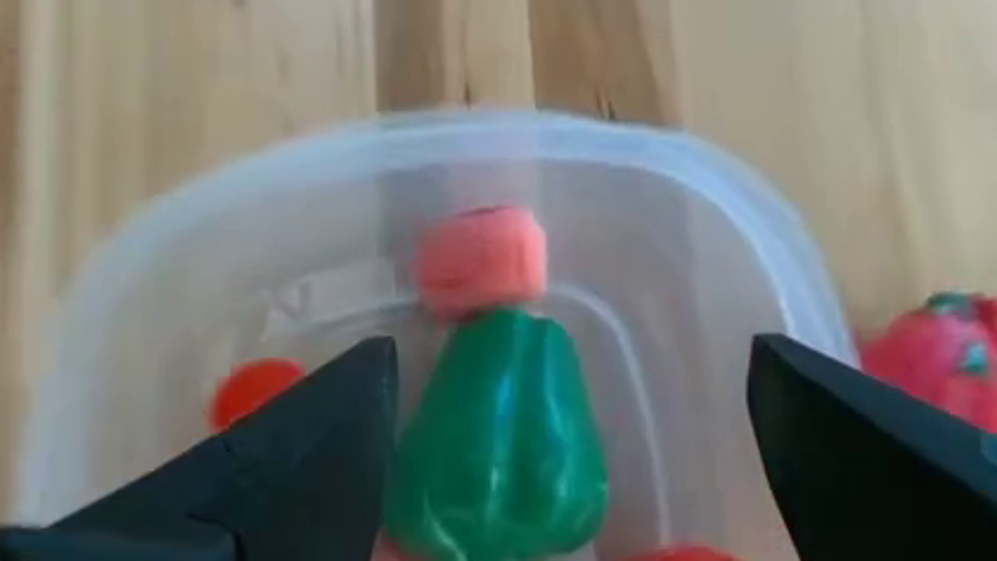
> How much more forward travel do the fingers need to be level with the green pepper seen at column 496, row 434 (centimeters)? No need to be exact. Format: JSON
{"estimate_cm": 4}
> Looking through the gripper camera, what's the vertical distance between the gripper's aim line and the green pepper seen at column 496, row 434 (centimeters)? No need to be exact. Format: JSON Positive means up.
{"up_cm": -4}
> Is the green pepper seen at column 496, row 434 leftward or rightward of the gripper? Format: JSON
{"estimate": "left"}
